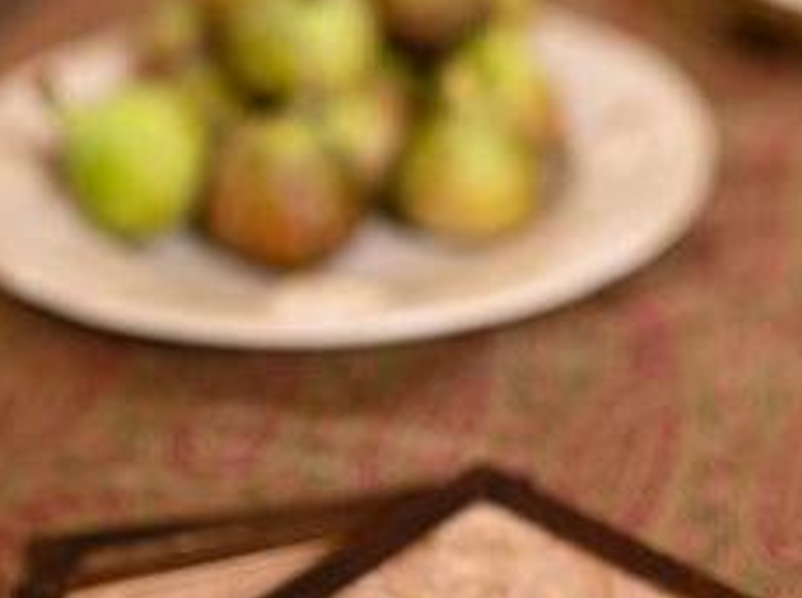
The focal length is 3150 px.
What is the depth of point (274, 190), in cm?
69.4
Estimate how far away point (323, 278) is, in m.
0.705
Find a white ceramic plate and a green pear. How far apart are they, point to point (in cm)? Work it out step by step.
White ceramic plate: at (383, 260), depth ≈ 71.5 cm
Green pear: at (278, 194), depth ≈ 69.4 cm
Gap in the image plane ≈ 2.7 cm
Depth gap = 71.5 − 69.4 = 2.1 cm
Straight-line distance = √(gap in the image plane² + depth gap²) = √(2.7² + 2.1²) = 3.4 cm
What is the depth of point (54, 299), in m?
0.690
